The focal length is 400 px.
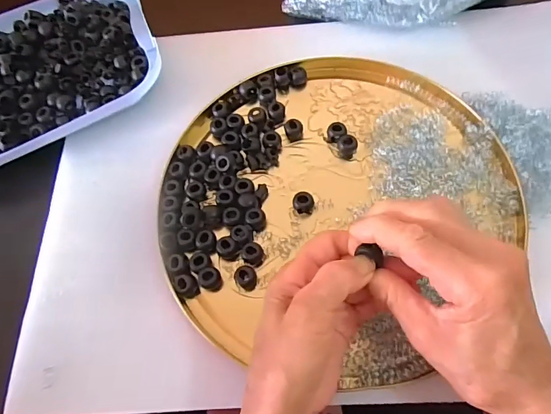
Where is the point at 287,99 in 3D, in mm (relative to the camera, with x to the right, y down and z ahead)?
(11, -106, 396)

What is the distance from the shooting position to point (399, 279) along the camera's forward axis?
0.787 feet

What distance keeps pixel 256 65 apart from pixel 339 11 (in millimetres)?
102

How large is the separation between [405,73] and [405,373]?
0.876 feet

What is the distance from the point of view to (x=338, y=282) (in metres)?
0.233

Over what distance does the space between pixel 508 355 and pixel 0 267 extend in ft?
1.673

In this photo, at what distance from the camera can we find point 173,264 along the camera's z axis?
1.044 feet

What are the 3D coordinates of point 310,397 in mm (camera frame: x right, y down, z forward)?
(20, 109, 230)

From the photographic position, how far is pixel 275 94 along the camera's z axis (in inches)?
15.18

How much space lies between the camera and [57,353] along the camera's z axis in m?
0.308

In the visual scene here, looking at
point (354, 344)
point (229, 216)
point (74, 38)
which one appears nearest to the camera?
point (354, 344)

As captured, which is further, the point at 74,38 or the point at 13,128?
the point at 74,38

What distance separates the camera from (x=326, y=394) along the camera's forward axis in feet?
0.803

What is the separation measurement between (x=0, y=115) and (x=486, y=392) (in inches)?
17.37

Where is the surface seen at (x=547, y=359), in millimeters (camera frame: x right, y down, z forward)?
(143, 80, 212)

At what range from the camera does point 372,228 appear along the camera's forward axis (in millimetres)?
239

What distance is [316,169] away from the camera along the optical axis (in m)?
0.361

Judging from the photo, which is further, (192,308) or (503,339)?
(192,308)

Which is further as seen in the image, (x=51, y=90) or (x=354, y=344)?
(x=51, y=90)

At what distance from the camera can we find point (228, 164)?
0.347 m

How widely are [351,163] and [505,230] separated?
0.440ft

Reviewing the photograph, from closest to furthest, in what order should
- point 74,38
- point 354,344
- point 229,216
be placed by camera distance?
1. point 354,344
2. point 229,216
3. point 74,38

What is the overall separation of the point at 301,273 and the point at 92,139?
26.3 centimetres
